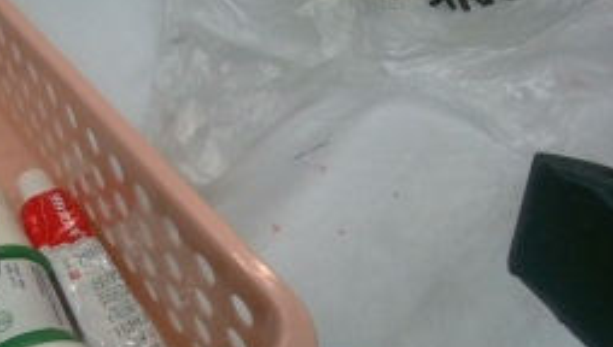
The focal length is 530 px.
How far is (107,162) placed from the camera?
155mm

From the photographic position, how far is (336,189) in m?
0.250

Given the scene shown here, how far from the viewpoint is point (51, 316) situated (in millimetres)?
152

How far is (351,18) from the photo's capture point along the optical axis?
0.350 m

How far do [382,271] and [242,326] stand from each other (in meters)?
0.106

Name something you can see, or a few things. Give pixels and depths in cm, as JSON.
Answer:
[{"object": "pink basket", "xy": [264, 333], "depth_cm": 11.8}, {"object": "white table cover", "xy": [440, 193], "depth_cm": 25.5}, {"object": "red-and-white tube", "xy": [109, 338], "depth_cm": 16.9}]

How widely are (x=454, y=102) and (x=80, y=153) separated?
0.677 feet

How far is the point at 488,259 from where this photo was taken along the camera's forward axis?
0.233 metres

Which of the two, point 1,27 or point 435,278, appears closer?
point 1,27

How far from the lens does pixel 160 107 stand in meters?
0.272

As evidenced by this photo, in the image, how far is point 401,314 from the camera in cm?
20.9

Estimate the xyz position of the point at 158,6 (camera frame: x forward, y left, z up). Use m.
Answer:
(0.342, 0.098, 0.111)

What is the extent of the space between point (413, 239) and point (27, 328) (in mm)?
159

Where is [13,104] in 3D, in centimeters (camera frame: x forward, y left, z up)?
(22.3, 13.3, 3.2)

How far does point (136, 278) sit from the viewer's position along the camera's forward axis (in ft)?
0.600

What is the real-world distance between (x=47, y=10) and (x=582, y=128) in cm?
32.5

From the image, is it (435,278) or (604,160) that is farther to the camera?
(604,160)

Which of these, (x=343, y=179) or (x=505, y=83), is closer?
(x=343, y=179)
